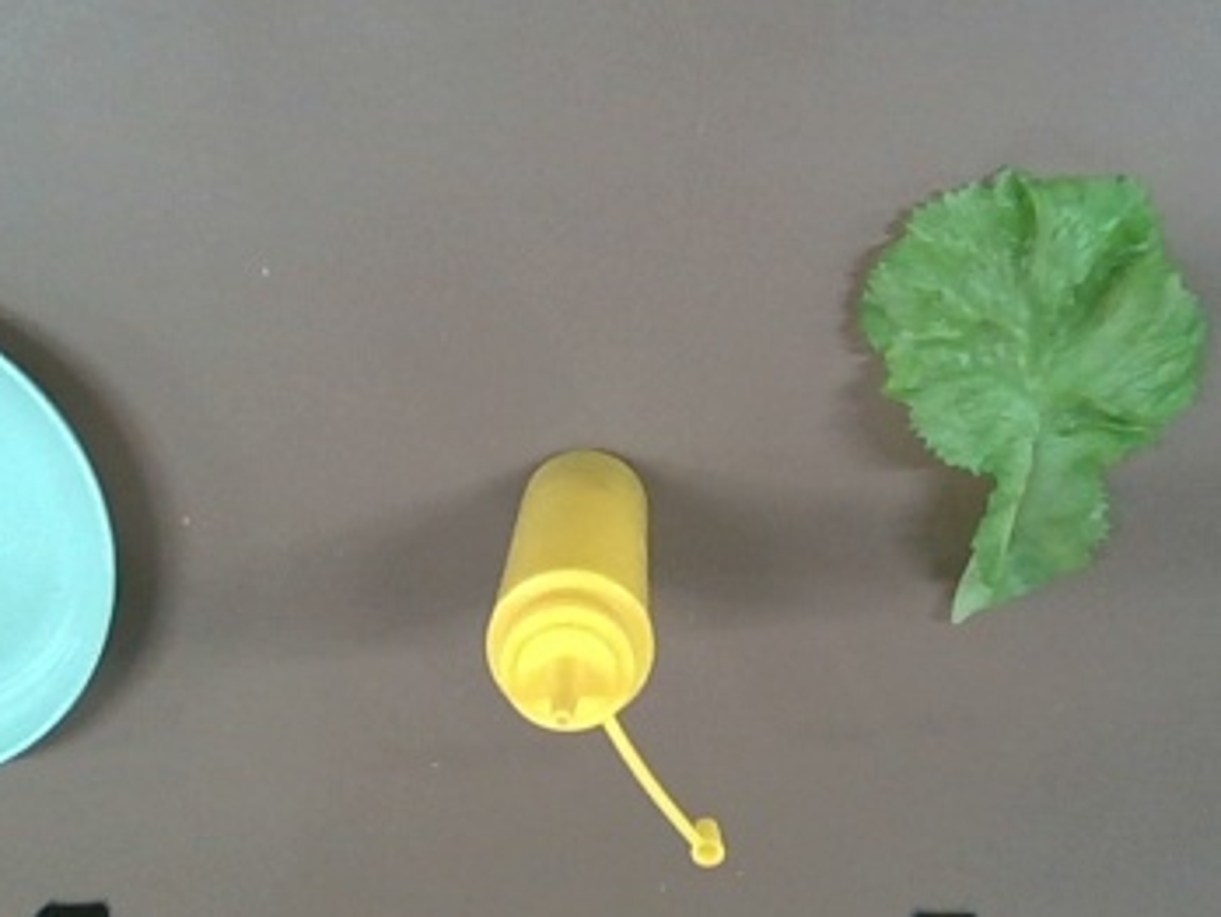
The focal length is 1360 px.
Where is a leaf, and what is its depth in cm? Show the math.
Position in the image: (1030, 313)
Edge pixels: (988, 182), (1103, 538)
Apparent size = √((1103 - 988)² + (538 - 182)²) = 374 px
Actual size ≈ 14.0 cm
Distance = focal length · actual size / apparent size = 1360 · 14.0 / 374 = 50.9 cm
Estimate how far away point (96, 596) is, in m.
0.507
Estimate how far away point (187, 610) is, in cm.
52.9
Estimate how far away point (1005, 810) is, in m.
0.548
